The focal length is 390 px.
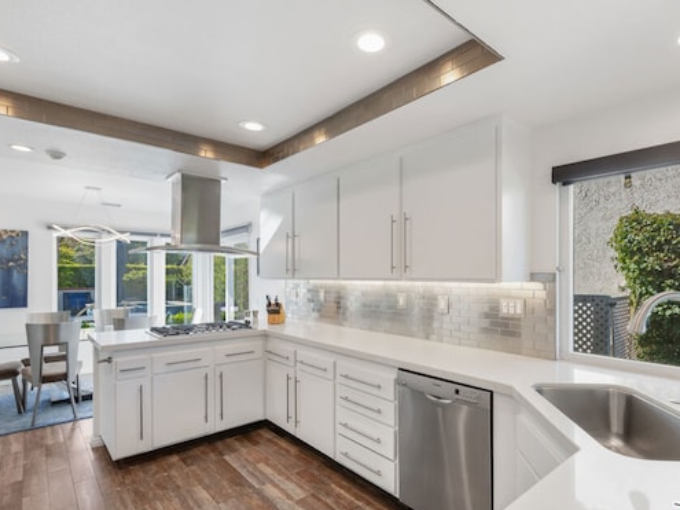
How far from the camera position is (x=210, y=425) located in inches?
129

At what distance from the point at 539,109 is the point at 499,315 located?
1.25m

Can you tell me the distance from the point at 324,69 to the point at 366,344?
1769 mm

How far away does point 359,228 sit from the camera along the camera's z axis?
3.03 m

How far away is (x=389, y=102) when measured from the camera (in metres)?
2.10

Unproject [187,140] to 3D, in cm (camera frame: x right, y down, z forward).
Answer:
(-111, -84, 294)

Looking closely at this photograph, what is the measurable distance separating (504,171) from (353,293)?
185 cm

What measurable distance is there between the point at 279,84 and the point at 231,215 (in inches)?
171

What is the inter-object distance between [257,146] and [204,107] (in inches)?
30.5

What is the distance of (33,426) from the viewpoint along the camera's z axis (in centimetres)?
377

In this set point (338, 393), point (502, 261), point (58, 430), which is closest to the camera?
point (502, 261)

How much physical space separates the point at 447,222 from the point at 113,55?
193cm

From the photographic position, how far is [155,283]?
6.62 m

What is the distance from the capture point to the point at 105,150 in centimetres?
283

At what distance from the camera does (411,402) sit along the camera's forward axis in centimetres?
219

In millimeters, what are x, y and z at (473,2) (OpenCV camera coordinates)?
(444, -838, 1266)

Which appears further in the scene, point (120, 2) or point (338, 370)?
point (338, 370)

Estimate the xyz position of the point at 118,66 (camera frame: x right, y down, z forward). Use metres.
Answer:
(-1.09, -0.93, 1.99)

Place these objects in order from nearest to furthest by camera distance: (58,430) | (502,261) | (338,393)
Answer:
(502,261)
(338,393)
(58,430)

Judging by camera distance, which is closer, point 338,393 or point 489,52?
point 489,52

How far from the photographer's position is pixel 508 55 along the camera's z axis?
1560 mm

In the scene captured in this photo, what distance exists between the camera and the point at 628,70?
165cm

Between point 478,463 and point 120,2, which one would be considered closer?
point 120,2
